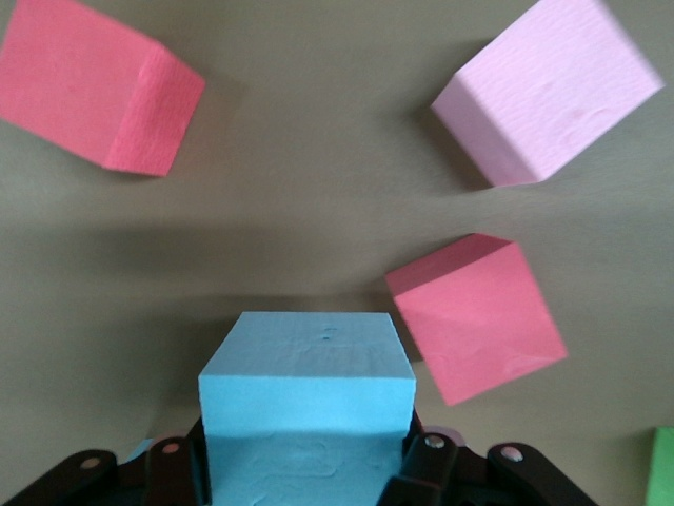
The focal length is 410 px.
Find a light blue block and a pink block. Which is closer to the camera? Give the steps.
Light blue block: at (308, 392), depth ≈ 11.5 cm
Pink block: at (87, 83), depth ≈ 17.5 cm
Depths: 11.5 < 17.5
Closer: light blue block
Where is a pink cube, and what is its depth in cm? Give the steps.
Position in the image: (469, 299)
Opposite edges: (416, 343), (537, 287)
Size in the image = √((537 - 416)² + (343 - 287)²) = 133 px
Real size ≈ 6.0 cm
Distance = focal length · real size / size in the image = 410 · 6.0 / 133 = 18.5 cm
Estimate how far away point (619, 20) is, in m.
0.221
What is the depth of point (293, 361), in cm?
12.5
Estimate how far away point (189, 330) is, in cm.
25.3
